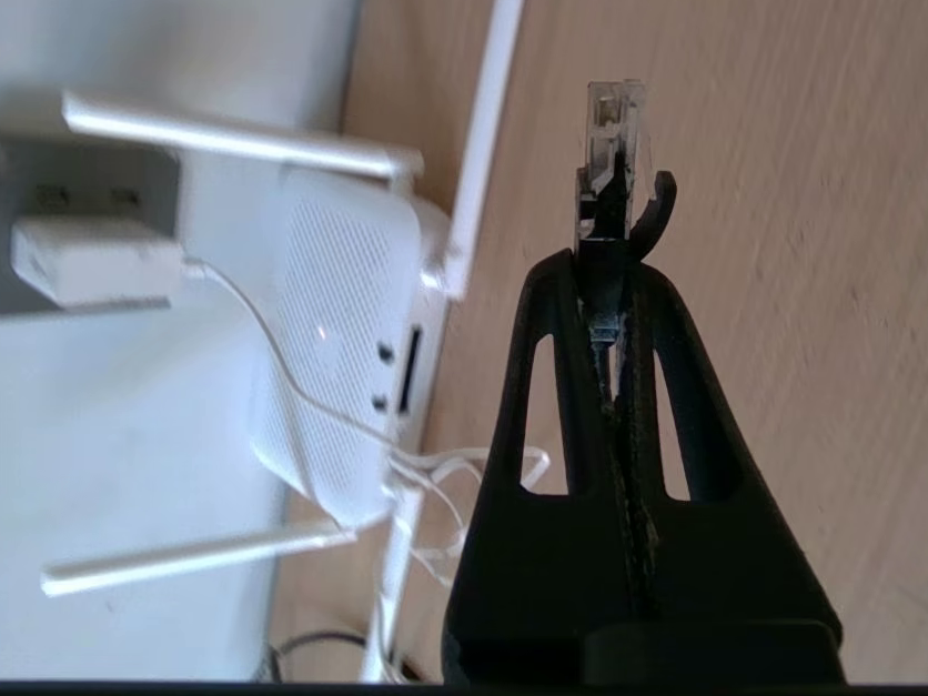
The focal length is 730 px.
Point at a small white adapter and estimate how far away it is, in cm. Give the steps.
Position in the image: (96, 261)
Endpoints: (98, 218), (98, 308)
Apparent span = 308 - 218 = 90 px
Actual span ≈ 4.4 cm
Depth = focal length · actual span / apparent span = 730 · 4.4 / 90 = 35.7 cm
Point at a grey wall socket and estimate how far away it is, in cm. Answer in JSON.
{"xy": [1, 233], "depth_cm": 32.5}
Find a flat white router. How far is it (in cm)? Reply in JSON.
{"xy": [330, 345], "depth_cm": 42.2}
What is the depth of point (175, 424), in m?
0.427
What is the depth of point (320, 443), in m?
0.439
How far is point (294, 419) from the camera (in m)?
0.446
